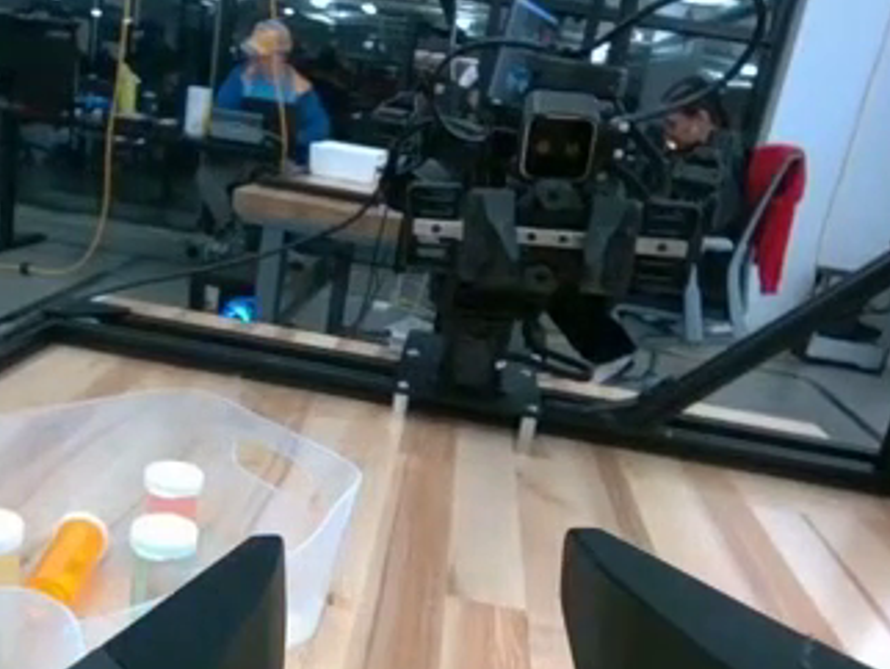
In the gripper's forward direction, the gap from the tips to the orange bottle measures 27.6 cm.
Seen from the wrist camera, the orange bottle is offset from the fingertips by 13.5 cm to the left.
